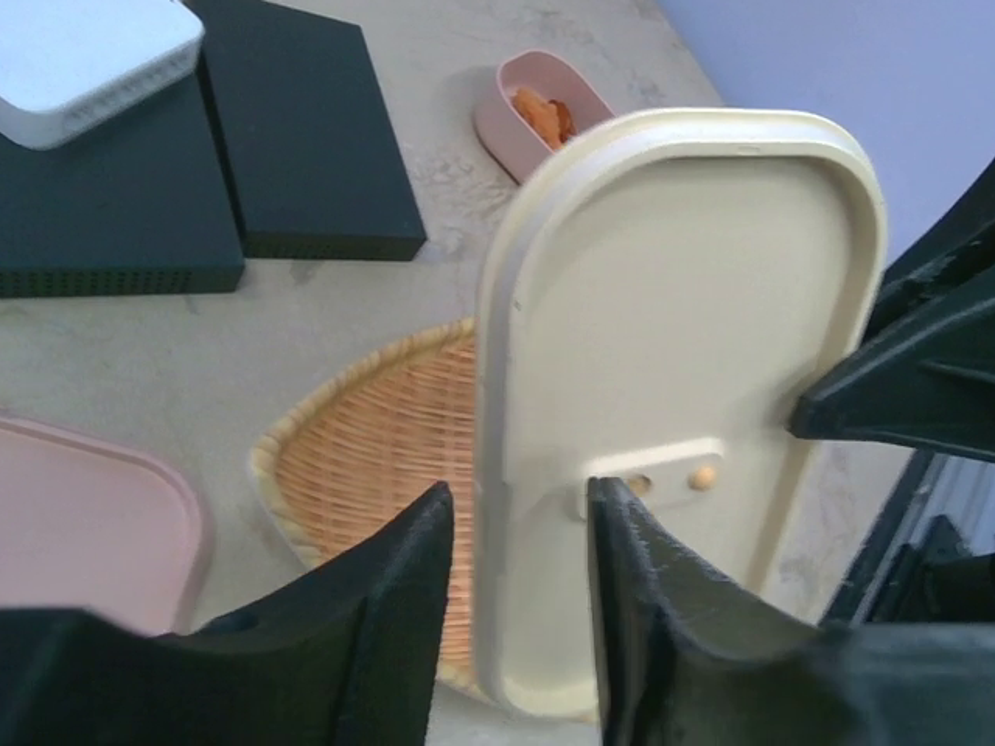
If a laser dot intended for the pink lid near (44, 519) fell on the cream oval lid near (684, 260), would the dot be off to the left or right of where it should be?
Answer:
right
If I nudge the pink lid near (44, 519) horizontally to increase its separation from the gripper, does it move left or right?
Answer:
left
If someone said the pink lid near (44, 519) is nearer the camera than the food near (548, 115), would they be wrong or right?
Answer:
right
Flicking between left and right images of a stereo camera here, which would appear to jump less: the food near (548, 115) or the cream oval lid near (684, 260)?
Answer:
the food
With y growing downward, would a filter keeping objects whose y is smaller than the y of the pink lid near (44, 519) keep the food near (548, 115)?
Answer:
yes
